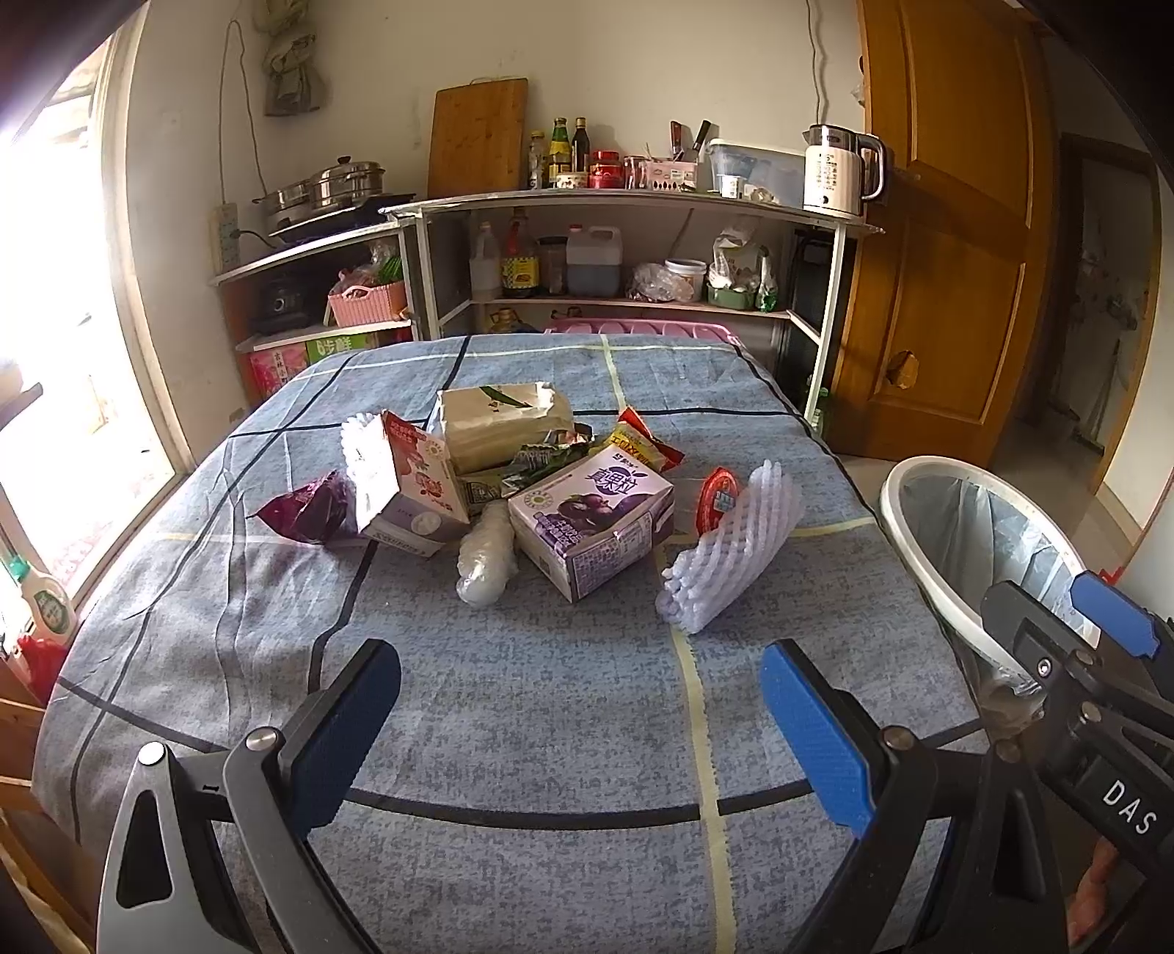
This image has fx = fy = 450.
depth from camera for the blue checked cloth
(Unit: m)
From the lens, the blue checked cloth is about 0.175 m away.
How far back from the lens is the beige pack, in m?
The beige pack appears at a camera distance of 0.275 m.
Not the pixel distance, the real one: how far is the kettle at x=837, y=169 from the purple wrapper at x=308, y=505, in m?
The 3D distance between the kettle and the purple wrapper comes to 1.124 m.
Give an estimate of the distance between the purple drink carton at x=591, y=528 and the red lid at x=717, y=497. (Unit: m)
The straight-line distance between the purple drink carton and the red lid is 0.074 m.
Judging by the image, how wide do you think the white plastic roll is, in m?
To fit around the white plastic roll, the fingers should spread 0.028 m.
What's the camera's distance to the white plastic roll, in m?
The range from the camera to the white plastic roll is 0.212 m.
